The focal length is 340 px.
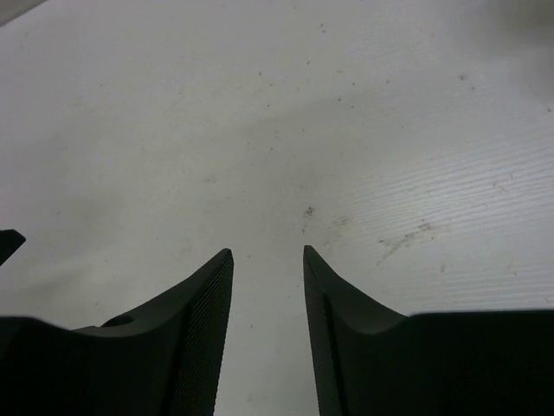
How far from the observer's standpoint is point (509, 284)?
243 mm

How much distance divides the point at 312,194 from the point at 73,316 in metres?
0.31

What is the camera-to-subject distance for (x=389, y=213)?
11.14 inches

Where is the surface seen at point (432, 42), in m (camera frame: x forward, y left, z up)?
(0.297, -0.136, 0.148)

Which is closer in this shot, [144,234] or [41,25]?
[144,234]

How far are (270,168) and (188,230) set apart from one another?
10.7 cm

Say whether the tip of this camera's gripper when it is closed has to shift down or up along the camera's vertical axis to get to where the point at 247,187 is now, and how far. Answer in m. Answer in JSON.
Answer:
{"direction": "up", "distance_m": 0.042}

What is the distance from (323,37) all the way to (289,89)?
0.203 feet

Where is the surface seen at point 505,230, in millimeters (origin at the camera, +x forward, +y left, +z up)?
(251, -169, -15)

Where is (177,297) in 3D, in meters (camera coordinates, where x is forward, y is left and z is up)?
(0.093, 0.028, -0.024)

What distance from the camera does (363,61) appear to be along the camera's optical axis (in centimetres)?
31.7

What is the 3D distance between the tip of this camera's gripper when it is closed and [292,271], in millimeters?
159

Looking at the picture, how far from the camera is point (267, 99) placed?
13.66 inches

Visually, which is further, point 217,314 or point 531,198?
point 531,198

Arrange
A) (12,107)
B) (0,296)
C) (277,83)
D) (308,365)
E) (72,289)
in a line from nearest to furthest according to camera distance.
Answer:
1. (308,365)
2. (277,83)
3. (72,289)
4. (0,296)
5. (12,107)

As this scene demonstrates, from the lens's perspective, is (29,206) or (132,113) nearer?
(132,113)

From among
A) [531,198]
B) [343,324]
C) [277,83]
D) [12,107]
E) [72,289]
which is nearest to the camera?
[343,324]

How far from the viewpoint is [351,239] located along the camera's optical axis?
0.953 feet

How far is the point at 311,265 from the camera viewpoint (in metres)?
0.12

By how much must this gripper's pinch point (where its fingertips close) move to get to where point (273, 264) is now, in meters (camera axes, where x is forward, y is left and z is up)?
(0.162, -0.001, -0.030)

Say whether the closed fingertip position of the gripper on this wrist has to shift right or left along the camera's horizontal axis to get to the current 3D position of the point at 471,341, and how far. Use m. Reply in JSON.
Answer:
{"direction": "right", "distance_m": 0.023}

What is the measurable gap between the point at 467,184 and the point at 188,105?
0.29 meters

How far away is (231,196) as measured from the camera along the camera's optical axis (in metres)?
0.34

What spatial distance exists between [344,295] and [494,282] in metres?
0.21

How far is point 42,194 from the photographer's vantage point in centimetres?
44.7

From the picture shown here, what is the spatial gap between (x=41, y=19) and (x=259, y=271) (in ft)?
1.78

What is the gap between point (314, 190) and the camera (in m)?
0.31
